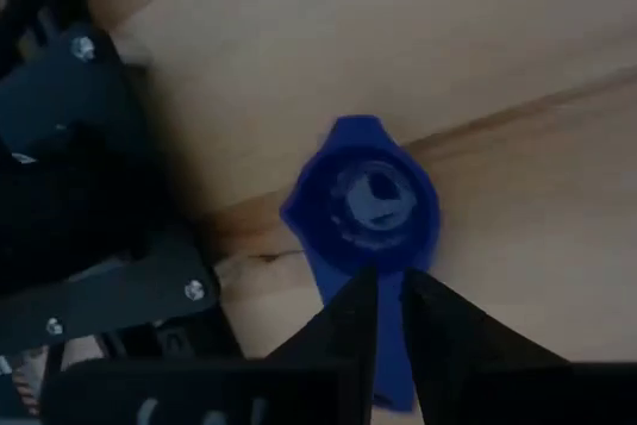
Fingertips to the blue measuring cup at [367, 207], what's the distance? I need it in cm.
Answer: about 4.0 cm
